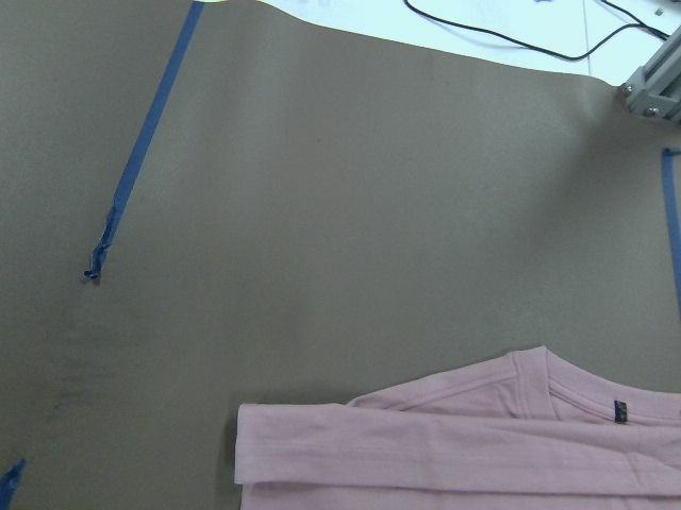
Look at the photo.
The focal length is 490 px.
[INFO] the surface at [143, 273] or the surface at [665, 206] nearer camera: The surface at [143, 273].
[INFO] the surface at [146, 419] or the surface at [584, 186] nearer camera: The surface at [146, 419].
[INFO] distance from camera to the surface at [173, 266]: 31.5 cm.
[INFO] depth reading for the surface at [336, 407]: 28.7 cm.
[INFO] depth to the surface at [33, 321]: 29.0 cm.
